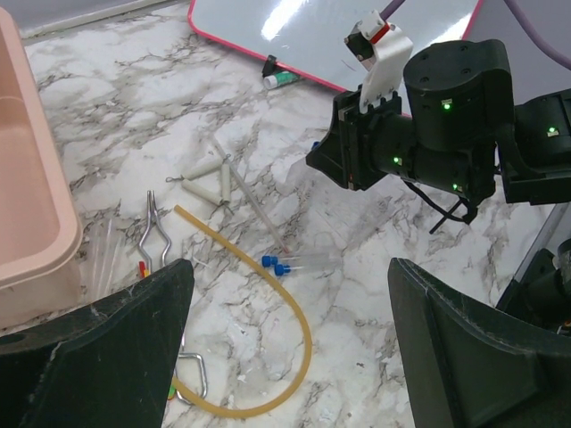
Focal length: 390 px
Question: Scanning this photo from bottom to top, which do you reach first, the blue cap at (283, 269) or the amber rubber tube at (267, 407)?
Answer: the amber rubber tube

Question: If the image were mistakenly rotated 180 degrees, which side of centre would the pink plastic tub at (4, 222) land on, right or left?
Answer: right

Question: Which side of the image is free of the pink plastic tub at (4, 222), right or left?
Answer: right

